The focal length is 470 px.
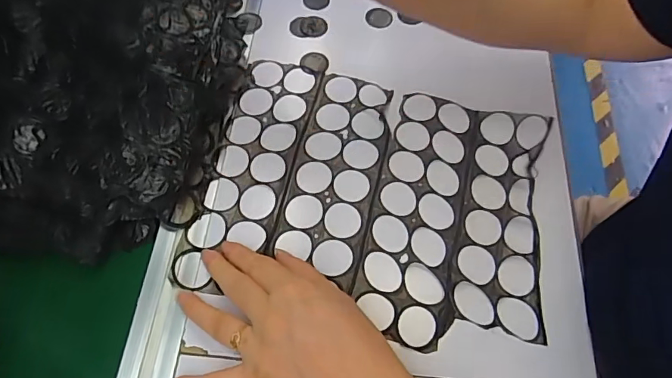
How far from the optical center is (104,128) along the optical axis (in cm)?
38.3

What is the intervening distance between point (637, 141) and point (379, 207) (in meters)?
1.134

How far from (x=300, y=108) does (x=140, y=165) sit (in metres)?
0.148

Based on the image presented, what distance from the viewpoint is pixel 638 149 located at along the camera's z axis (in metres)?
1.233

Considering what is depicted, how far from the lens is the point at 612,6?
1.140 ft

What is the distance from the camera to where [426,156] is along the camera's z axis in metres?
0.413

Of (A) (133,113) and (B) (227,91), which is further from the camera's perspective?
(B) (227,91)

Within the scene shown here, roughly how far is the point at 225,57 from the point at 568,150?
1.085 m

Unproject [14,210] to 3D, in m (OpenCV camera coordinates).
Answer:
(-0.249, 0.017, 0.364)

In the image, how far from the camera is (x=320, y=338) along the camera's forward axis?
0.944 ft

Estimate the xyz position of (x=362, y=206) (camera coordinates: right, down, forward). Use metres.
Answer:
(0.022, 0.014, 0.392)

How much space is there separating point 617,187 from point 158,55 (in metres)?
1.204

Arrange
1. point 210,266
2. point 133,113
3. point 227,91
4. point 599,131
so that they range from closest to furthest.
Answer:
1. point 210,266
2. point 133,113
3. point 227,91
4. point 599,131

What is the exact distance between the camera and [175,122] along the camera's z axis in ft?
1.286

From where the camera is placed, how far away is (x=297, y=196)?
39.2 centimetres

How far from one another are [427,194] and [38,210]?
30.9 centimetres

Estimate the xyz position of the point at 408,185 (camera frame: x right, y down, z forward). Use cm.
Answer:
(6.2, -0.3, 40.2)

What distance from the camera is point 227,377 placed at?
1.005 ft

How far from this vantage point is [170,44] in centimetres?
42.0

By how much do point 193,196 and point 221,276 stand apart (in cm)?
7.8

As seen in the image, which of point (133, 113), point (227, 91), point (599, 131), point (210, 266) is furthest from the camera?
point (599, 131)

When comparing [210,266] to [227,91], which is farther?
[227,91]

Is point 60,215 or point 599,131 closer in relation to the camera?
point 60,215
